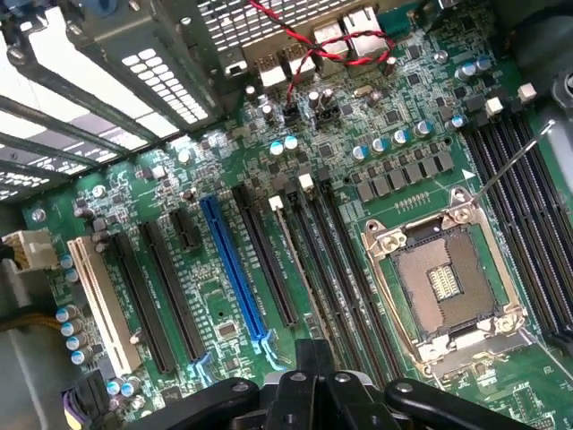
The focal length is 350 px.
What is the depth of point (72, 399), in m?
0.19
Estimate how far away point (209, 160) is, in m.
0.22
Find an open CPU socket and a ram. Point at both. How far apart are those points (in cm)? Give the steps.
Open CPU socket: at (443, 282), depth ≈ 21.6 cm
Ram: at (295, 260), depth ≈ 21.5 cm
Difference in the image plane ≈ 9.2 cm
Depth difference = 21.6 − 21.5 = 0.1 cm
Distance = √(difference in the image plane² + depth difference²) = √(9.2² + 0.1²) = 9.2 cm
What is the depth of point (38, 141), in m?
0.16
